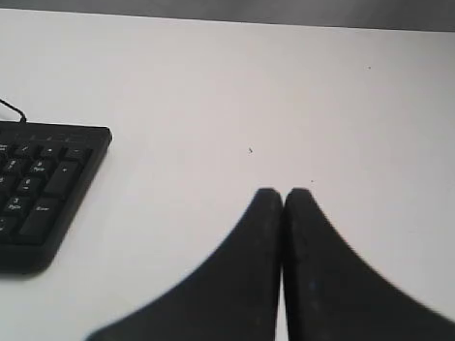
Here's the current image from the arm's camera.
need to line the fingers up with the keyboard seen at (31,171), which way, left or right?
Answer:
left
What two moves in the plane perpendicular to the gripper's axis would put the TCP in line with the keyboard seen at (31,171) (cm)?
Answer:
left: 18.1 and down: 9.0
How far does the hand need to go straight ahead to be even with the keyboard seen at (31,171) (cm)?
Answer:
22.0
